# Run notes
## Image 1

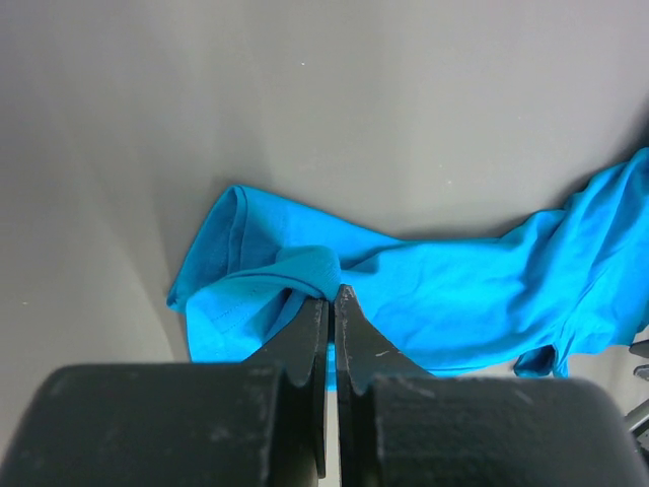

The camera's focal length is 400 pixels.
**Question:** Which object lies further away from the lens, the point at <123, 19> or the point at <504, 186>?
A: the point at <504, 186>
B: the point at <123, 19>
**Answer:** A: the point at <504, 186>

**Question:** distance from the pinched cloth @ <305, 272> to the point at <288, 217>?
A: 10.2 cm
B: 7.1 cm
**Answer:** B: 7.1 cm

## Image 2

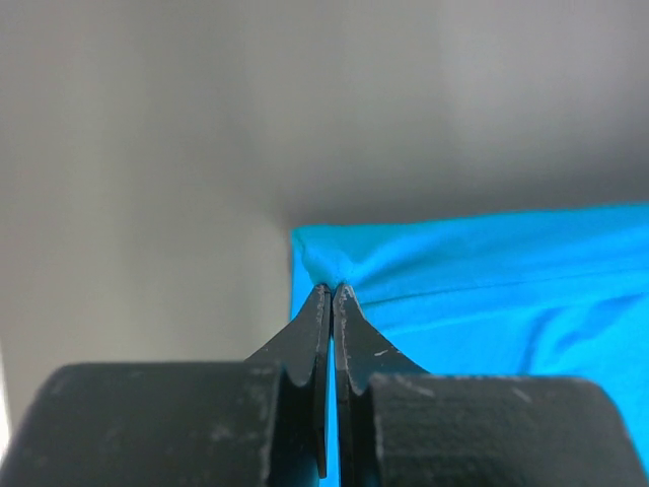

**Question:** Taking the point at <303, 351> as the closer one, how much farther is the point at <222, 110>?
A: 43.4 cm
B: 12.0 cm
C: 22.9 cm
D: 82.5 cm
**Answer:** C: 22.9 cm

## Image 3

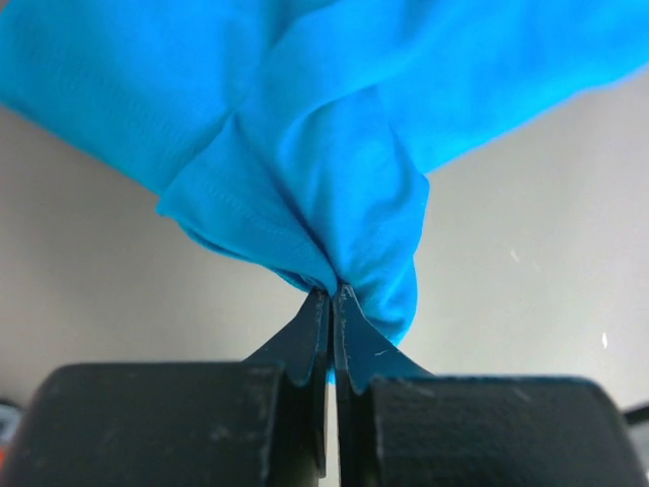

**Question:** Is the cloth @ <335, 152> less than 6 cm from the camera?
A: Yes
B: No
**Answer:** B: No

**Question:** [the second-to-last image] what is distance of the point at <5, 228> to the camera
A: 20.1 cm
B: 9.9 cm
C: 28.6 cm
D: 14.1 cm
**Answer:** C: 28.6 cm

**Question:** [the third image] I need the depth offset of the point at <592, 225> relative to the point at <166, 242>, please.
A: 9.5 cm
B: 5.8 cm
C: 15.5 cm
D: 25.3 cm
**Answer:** B: 5.8 cm

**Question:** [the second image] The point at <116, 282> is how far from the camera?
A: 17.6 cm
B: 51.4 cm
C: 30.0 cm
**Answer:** C: 30.0 cm

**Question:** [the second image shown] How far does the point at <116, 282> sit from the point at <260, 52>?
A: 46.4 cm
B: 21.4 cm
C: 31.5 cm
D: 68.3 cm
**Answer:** B: 21.4 cm

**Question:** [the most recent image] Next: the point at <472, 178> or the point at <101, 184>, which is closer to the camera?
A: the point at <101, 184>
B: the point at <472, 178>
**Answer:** A: the point at <101, 184>

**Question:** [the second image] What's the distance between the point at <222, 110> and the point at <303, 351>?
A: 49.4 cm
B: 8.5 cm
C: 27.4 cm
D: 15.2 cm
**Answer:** C: 27.4 cm

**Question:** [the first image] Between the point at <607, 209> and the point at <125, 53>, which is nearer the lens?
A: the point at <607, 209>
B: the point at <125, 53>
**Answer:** B: the point at <125, 53>

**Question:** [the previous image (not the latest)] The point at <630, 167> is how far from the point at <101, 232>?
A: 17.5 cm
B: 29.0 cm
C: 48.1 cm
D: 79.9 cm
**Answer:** C: 48.1 cm

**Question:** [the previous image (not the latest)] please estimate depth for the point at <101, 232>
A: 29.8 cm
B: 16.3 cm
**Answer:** A: 29.8 cm

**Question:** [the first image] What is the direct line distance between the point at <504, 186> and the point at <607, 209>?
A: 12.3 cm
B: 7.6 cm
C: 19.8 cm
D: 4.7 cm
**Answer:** A: 12.3 cm

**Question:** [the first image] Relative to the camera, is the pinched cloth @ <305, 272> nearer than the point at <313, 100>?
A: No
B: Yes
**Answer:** B: Yes

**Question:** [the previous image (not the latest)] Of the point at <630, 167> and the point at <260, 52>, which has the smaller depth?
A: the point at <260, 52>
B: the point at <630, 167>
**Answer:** A: the point at <260, 52>

